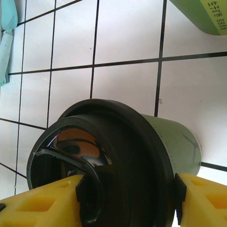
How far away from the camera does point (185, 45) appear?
179mm

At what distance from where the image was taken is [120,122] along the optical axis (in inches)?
3.54

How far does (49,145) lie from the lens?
0.345 feet

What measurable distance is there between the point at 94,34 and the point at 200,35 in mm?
142

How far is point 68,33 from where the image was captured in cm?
29.4

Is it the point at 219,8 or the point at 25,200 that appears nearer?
the point at 25,200

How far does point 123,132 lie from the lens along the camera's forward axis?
0.084 metres

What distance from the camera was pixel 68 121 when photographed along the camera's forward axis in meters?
0.094

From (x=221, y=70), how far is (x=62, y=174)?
153mm

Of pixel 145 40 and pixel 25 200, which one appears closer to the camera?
pixel 25 200

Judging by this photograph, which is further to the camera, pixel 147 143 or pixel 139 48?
pixel 139 48

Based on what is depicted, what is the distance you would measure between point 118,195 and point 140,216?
0.043 feet

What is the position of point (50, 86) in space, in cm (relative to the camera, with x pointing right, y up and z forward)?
(-10.4, 4.5, 32.0)

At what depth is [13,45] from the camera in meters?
0.409

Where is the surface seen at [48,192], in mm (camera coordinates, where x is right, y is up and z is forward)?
(-25, -31, 73)

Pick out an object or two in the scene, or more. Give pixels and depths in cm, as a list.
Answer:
- black lid [117,156]: 7.5 cm

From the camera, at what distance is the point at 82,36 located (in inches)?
10.78

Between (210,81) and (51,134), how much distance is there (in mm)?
142
